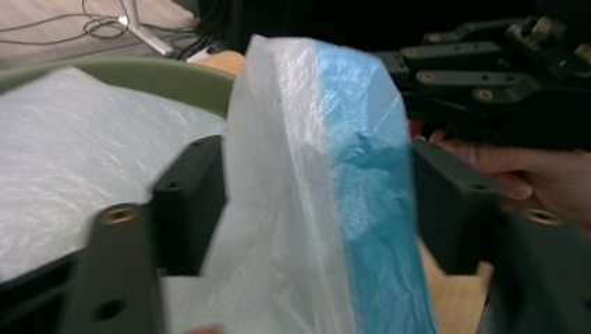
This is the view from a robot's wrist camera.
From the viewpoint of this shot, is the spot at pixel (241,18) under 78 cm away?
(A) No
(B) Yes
(A)
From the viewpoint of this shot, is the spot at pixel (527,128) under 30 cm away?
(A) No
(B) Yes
(B)
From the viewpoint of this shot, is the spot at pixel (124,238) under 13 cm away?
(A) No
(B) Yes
(B)
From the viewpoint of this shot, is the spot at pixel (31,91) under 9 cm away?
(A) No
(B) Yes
(A)
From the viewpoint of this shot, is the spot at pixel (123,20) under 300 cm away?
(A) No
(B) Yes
(B)
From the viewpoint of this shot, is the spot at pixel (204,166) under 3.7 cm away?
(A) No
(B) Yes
(A)
